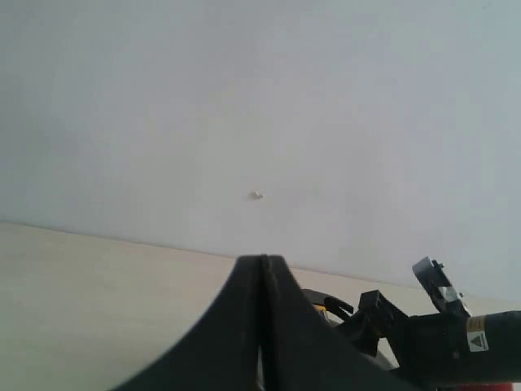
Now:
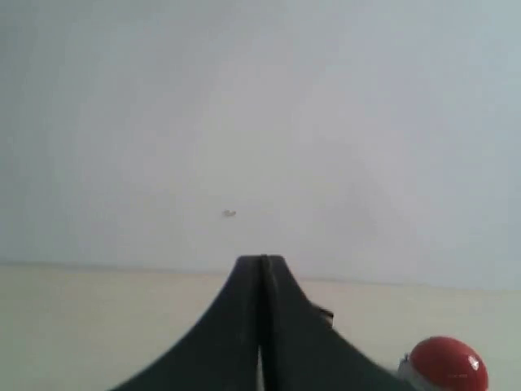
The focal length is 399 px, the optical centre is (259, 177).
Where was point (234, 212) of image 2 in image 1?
[261, 195]
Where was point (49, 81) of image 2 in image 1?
[89, 48]
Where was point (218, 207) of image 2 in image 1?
[246, 188]
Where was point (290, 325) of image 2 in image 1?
on the gripper
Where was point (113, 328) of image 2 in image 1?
[136, 297]
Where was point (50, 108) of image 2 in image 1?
[89, 75]
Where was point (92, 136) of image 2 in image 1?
[127, 106]
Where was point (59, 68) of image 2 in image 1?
[100, 34]
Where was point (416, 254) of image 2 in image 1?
[444, 254]
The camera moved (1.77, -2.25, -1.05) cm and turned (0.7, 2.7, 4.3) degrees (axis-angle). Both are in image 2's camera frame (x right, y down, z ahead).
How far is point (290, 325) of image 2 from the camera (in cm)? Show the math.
Match in image 1: it moves with the camera, so can't triangulate
Depth ~ 7.9 cm
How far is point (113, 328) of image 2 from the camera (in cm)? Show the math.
Match in image 1: (136, 297)
Lens distortion: small
Without the rotation = (136, 297) rotated by (-0.7, -2.7, -4.3) degrees = (124, 314)
Parallax in y = 314 - 328 = -14 px
Pixels from centre = 314 - 177 = 137 px
Depth = (focal length * move down - pixels from centre * move ahead) / parallax = (399 * (-2.25) - 137 * (-1.05)) / (-14) = (-897.75 - (-143.85)) / (-14) = -753.9 / (-14) = 53.9 cm
